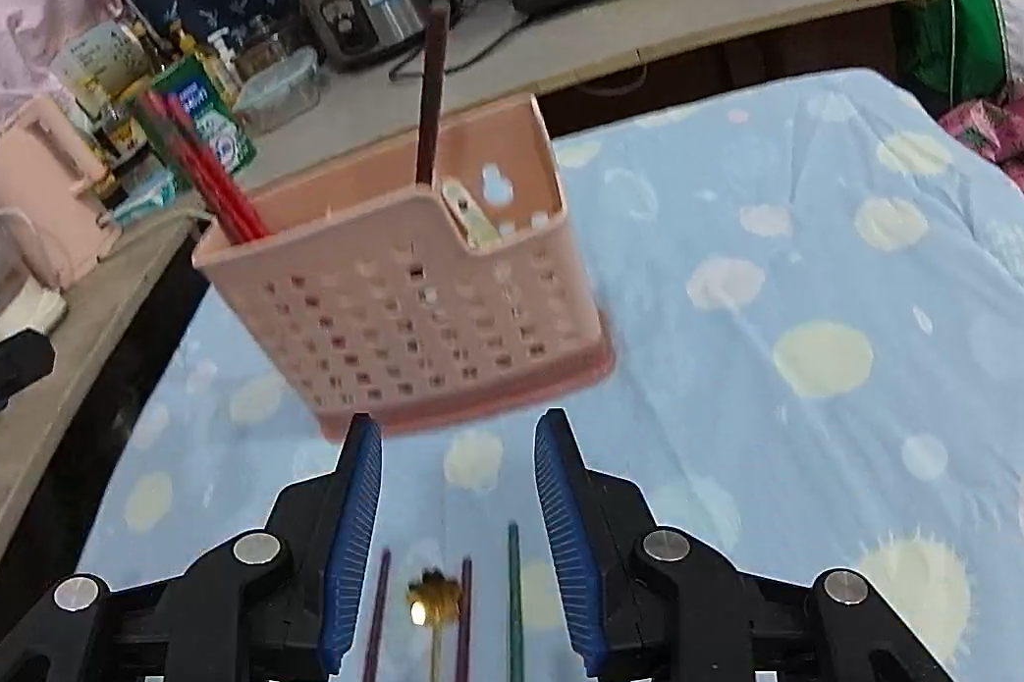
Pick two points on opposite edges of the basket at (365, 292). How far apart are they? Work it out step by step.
Actual size ≈ 15.8 cm
Edge pixels: (354, 153), (450, 422)
Size in the image = √((450 - 354)² + (422 - 153)²) = 286 px
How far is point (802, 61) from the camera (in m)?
0.671
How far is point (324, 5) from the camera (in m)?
0.883
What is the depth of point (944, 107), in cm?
64.7
